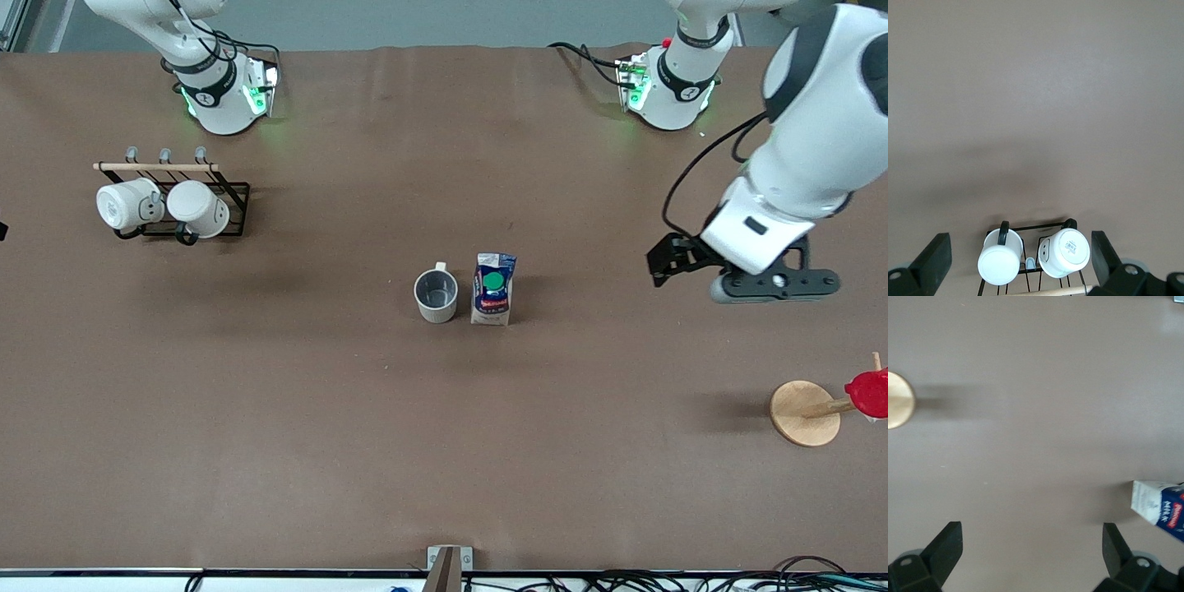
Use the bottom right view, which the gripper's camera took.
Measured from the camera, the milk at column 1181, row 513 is 0.424 m away.
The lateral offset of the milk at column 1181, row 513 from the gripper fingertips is 0.249 m to the right.
